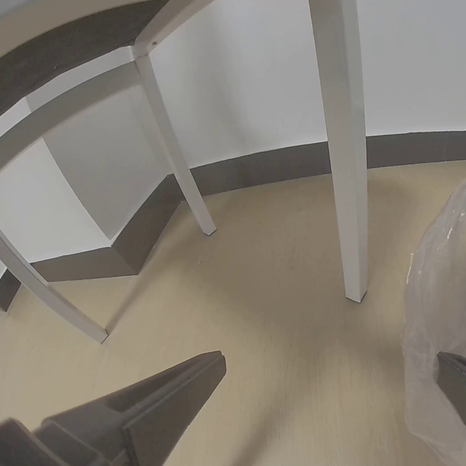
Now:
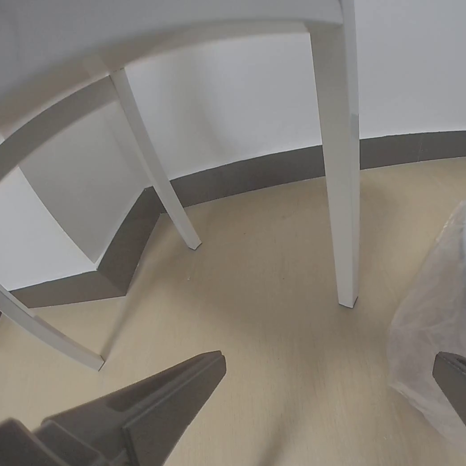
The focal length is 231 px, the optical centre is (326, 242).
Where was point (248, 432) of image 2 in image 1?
[235, 420]
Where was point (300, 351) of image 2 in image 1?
[300, 342]
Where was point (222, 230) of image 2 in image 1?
[238, 218]
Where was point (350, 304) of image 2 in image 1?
[357, 298]
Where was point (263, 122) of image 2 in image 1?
[284, 114]
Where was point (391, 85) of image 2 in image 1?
[414, 81]
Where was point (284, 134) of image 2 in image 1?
[304, 126]
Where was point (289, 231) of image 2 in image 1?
[303, 222]
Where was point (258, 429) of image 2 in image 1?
[246, 418]
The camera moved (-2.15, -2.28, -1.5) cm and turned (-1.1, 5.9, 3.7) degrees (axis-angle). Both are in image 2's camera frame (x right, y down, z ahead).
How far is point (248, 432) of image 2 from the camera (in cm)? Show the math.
Match in image 1: (235, 420)
Lens distortion: too large to triangulate
Depth ≈ 24.3 cm
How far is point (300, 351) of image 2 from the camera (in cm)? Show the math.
Match in image 1: (300, 342)
Lens distortion: too large to triangulate
Depth ≈ 32.2 cm
